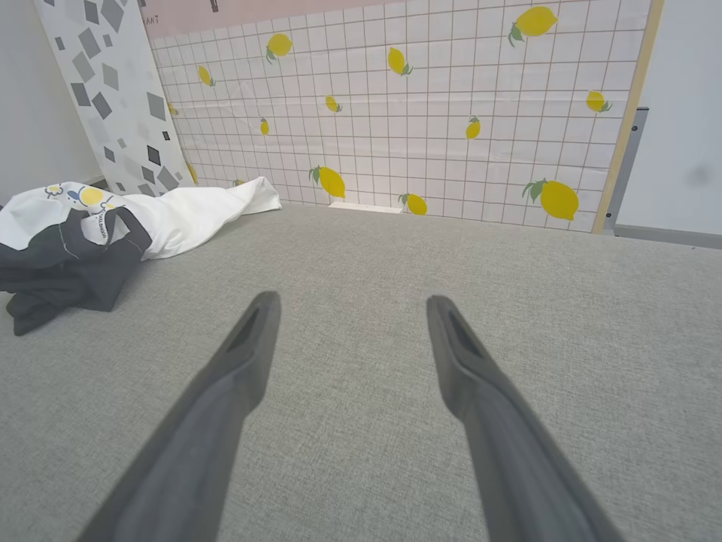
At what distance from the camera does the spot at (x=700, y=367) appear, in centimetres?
Approximately 24.2 cm.

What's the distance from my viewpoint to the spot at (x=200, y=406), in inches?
Depth: 2.7 in.

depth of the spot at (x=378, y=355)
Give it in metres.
The camera is 0.267 m from the spot at (x=378, y=355).

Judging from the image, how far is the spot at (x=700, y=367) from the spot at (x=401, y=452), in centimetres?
They're about 20.1 cm apart.

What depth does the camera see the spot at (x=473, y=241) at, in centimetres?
40.5 cm, roughly.

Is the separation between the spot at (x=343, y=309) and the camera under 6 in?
No

